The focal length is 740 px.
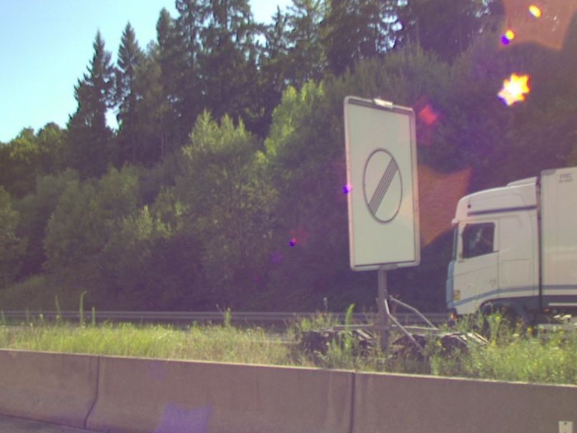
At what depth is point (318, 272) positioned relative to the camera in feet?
113

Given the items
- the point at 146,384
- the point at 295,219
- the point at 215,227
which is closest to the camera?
the point at 146,384

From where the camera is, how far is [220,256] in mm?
34764

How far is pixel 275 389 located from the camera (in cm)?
692

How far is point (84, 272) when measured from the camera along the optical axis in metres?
46.1

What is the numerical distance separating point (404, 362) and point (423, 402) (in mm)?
910

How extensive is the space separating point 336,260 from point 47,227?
25746mm

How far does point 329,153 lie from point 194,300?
10.8 meters

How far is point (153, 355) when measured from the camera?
8.29 metres

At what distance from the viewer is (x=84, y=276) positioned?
4544 centimetres

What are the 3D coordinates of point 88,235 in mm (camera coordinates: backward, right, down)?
(-46492, -12849, 1122)

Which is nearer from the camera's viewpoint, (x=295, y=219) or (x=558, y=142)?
(x=558, y=142)

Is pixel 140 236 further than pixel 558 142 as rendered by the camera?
Yes

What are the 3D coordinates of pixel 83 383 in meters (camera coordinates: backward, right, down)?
(-8.57, -2.46, 1.94)

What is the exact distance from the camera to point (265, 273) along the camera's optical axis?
35822 millimetres

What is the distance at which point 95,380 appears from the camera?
333 inches

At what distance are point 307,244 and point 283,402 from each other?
23.7m

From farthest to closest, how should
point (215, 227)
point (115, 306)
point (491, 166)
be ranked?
1. point (115, 306)
2. point (215, 227)
3. point (491, 166)

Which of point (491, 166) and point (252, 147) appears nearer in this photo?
point (491, 166)

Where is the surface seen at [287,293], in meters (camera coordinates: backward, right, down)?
(-34.35, -0.08, 3.48)

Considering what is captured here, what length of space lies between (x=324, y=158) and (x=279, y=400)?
2386cm

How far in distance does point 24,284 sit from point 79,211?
1037 centimetres

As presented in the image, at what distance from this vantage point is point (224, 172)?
3625 cm
